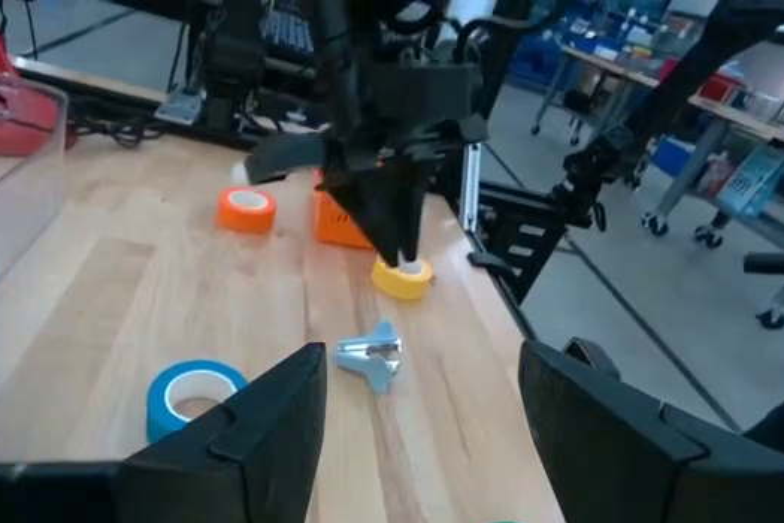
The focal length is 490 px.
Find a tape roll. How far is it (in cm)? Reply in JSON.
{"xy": [199, 378], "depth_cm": 30.7}
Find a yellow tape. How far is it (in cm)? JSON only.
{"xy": [400, 281], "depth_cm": 48.3}
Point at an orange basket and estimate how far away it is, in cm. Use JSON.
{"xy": [335, 229], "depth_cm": 53.2}
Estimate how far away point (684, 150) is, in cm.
359.6
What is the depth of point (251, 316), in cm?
40.4
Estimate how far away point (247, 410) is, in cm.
7.3
